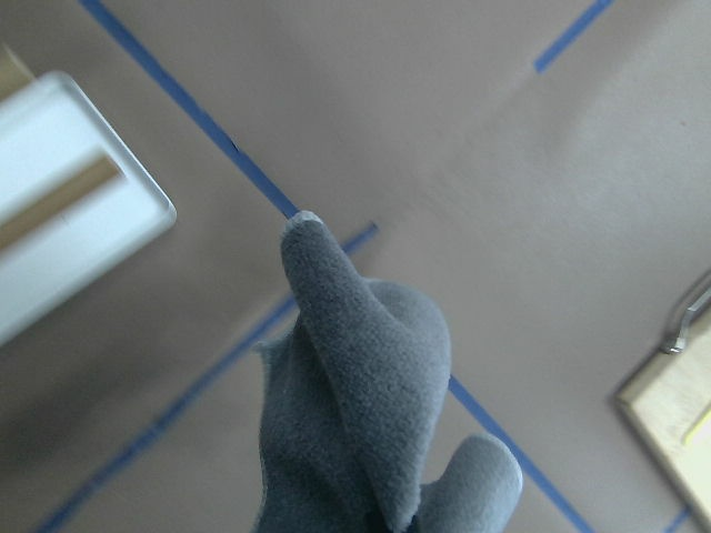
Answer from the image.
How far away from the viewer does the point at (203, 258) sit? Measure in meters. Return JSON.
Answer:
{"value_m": 0.341}
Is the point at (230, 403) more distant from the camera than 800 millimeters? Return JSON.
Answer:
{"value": false}
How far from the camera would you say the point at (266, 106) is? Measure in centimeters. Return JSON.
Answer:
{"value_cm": 34.1}
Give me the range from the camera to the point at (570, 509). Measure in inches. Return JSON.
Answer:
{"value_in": 17.1}
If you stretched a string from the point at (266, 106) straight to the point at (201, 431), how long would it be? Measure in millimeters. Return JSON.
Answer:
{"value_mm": 223}
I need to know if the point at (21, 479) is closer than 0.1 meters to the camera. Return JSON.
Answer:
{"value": false}
